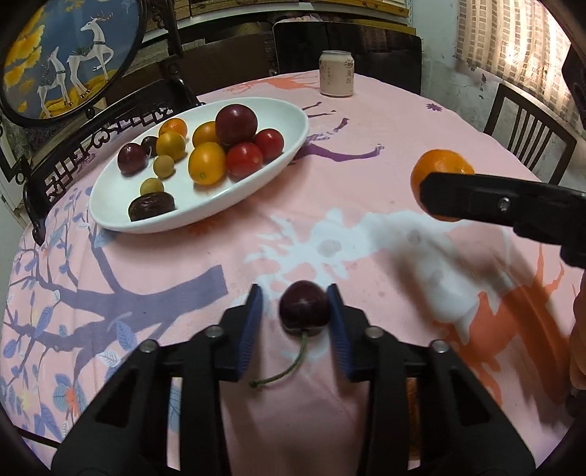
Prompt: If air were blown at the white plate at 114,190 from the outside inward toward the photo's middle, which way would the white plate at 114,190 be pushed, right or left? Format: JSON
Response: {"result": "right"}

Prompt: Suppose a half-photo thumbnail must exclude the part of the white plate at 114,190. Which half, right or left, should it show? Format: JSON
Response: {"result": "right"}

